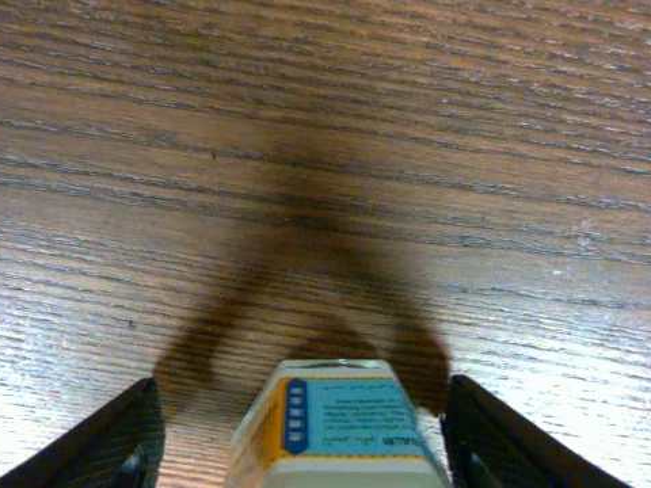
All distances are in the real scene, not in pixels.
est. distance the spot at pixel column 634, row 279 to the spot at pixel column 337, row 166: 7.0 cm
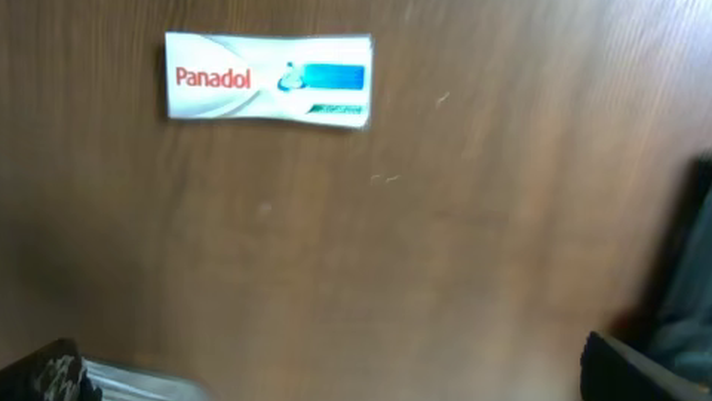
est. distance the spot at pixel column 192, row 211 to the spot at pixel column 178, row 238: 2.4 cm
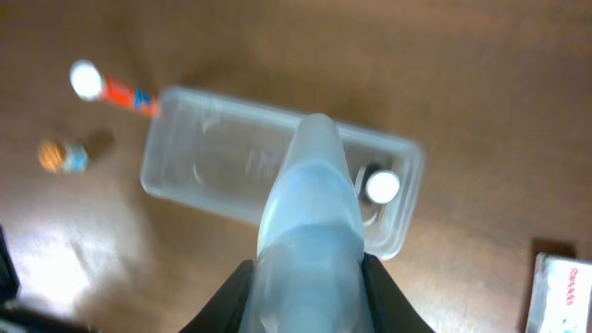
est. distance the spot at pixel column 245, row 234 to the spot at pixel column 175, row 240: 11.5 cm
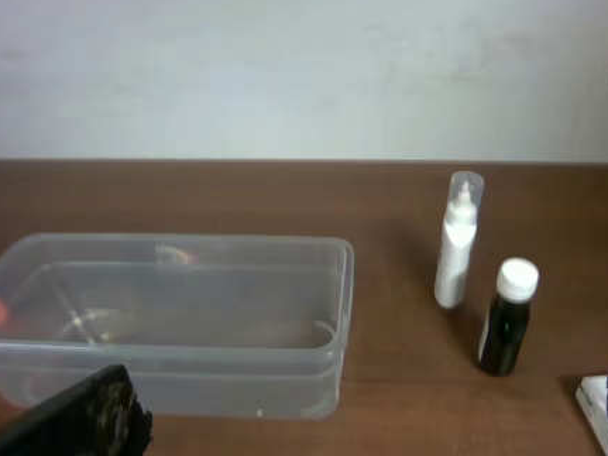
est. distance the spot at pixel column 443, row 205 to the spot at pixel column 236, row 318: 32.1 cm
